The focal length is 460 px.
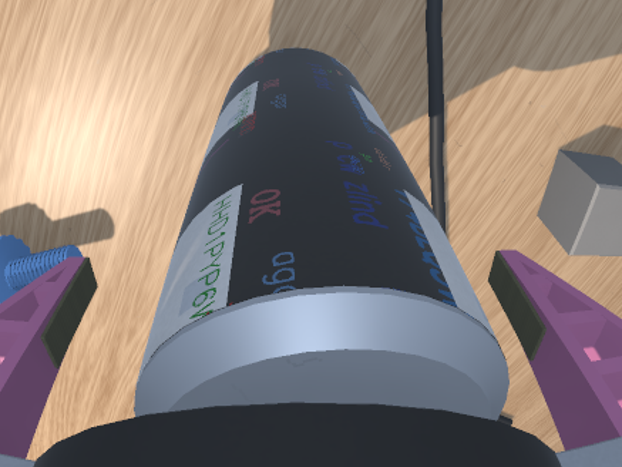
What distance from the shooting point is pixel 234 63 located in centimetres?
15.5

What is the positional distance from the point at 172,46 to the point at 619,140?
0.650 feet

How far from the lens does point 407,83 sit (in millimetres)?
163

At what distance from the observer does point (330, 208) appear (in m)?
0.059

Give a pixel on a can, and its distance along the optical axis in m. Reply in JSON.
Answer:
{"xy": [313, 264], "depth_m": 0.049}

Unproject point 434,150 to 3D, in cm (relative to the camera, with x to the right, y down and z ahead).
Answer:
(4.8, -3.2, 17.4)

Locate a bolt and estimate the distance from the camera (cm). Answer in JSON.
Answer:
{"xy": [6, 269], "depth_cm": 17.1}

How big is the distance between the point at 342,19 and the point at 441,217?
9.1 cm

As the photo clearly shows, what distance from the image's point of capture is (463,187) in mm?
190

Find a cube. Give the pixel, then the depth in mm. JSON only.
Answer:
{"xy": [592, 204], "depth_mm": 158}

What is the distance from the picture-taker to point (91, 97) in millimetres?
157

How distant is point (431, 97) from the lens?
16.2cm

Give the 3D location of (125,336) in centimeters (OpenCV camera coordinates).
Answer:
(-9.8, 5.5, 22.8)

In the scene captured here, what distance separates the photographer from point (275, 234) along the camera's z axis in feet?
0.181

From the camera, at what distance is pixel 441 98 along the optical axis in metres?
0.162
